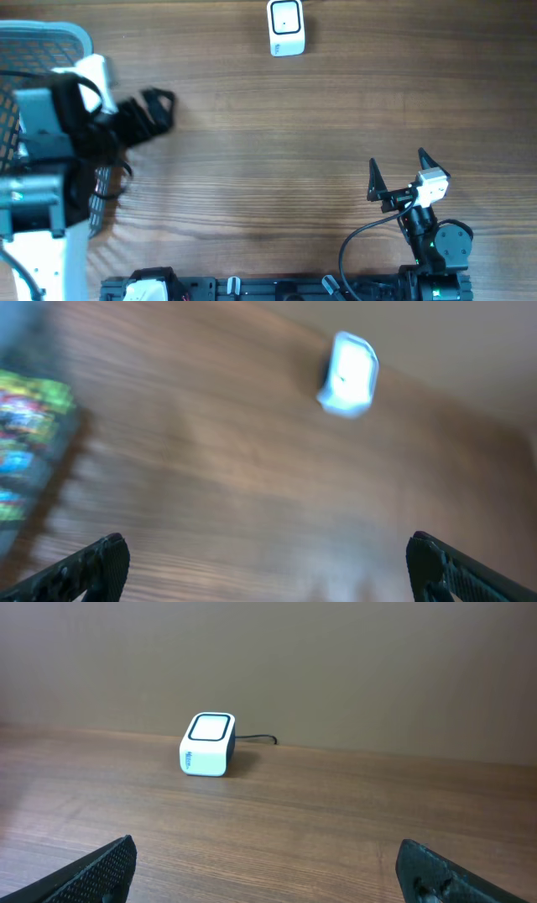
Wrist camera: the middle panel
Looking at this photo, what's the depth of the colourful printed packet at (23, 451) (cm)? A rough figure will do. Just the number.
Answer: 31
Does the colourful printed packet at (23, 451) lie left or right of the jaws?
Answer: left
